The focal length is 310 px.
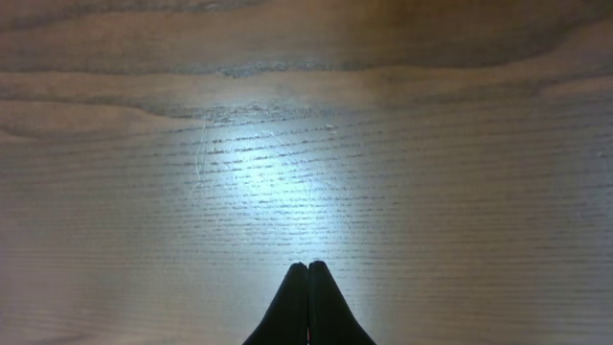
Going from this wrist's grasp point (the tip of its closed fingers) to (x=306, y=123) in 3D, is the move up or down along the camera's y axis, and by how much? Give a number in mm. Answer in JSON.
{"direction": "up", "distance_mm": 56}

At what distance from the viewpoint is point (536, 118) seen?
0.123 meters

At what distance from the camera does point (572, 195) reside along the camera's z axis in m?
0.137

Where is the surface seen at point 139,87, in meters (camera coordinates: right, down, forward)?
(-0.074, -0.038, 0.139)

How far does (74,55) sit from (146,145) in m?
0.048

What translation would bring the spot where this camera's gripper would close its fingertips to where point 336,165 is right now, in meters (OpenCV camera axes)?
(0.016, -0.038, 0.052)

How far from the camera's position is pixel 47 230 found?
200 millimetres

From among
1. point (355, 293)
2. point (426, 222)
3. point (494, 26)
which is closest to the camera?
point (494, 26)

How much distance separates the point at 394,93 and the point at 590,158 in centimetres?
8.6

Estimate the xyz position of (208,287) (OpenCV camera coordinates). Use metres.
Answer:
(-0.064, 0.077, 0.207)

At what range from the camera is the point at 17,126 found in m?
0.160

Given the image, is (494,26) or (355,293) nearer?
(494,26)

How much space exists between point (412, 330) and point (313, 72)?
6.89 inches

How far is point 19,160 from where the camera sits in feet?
0.564

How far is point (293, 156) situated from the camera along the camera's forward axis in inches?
5.80

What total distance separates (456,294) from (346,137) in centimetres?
11.8

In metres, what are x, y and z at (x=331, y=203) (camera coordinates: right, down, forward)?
(0.014, 0.016, 0.158)

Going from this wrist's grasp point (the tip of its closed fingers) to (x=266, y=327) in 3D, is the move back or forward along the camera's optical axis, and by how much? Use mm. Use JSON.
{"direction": "back", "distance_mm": 36}

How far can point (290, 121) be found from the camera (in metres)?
0.138

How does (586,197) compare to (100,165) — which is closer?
(586,197)

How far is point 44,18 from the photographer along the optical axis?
129 mm

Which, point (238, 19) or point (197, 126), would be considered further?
point (197, 126)

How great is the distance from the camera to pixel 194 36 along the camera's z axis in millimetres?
125

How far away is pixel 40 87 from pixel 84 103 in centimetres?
2.2

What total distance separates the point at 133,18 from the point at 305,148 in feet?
0.289

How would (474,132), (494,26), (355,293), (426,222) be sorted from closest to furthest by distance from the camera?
(494,26)
(474,132)
(426,222)
(355,293)

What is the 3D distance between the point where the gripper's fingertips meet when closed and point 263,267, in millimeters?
101
